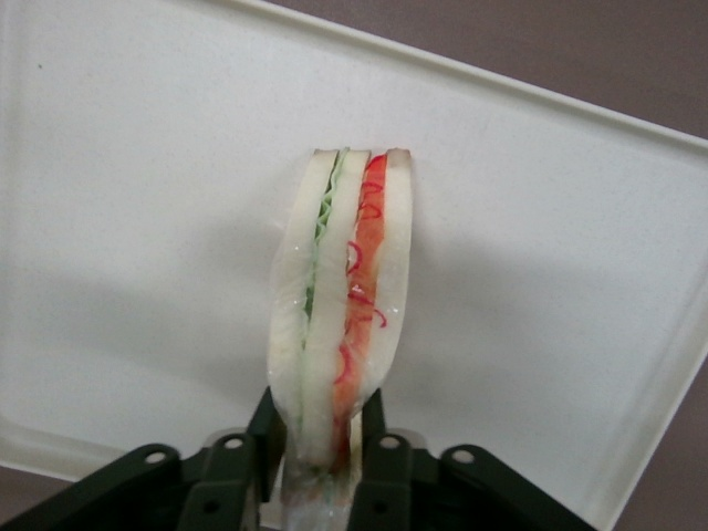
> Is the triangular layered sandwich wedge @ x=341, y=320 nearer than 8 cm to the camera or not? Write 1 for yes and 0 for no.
0
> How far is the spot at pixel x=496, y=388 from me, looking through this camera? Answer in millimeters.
237 mm
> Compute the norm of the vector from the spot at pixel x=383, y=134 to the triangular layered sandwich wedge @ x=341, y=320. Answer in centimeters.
10.5 cm
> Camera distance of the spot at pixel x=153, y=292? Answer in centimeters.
22.5 cm
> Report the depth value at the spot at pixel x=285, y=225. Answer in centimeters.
21.5 cm
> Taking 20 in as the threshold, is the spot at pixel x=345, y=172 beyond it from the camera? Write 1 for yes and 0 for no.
0
